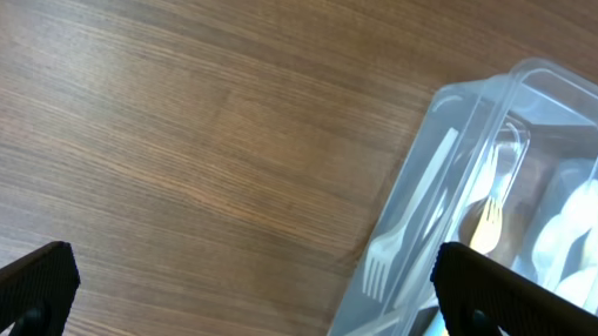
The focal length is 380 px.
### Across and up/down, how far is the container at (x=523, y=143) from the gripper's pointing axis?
25.1 cm to the right, 10.2 cm down.

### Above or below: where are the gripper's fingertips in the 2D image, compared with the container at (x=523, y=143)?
Below.

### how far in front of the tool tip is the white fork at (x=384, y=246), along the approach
19.3 cm.

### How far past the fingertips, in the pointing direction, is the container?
24.5 cm.

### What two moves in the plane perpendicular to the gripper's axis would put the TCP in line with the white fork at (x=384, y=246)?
11.4 cm to the right, 17.9 cm down.

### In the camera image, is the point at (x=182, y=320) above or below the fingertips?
Below.

